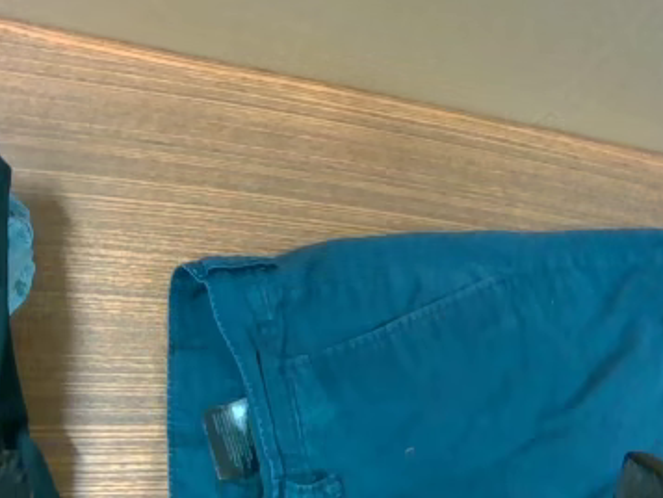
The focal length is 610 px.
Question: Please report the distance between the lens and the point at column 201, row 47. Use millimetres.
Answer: about 399 mm

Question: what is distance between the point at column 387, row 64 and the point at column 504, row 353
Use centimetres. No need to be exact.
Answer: about 20 cm

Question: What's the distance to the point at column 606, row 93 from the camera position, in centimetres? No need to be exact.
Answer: about 43 cm

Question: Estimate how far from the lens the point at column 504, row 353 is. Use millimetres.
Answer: about 353 mm

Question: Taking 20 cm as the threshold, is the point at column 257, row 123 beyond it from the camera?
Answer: yes

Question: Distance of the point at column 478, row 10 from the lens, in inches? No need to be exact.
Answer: about 14 in

